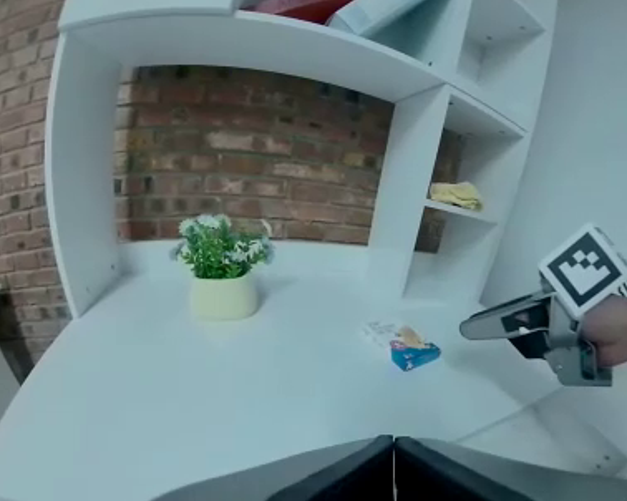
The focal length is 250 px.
farther of the spot at pixel (x=171, y=314) and the spot at pixel (x=418, y=374) = spot at pixel (x=171, y=314)
the spot at pixel (x=468, y=398) camera distance (cm) = 27.7
the spot at pixel (x=352, y=437) z-depth (cm) = 23.5
the spot at pixel (x=418, y=374) ↔ the spot at pixel (x=279, y=325) distance (cm) = 26.5
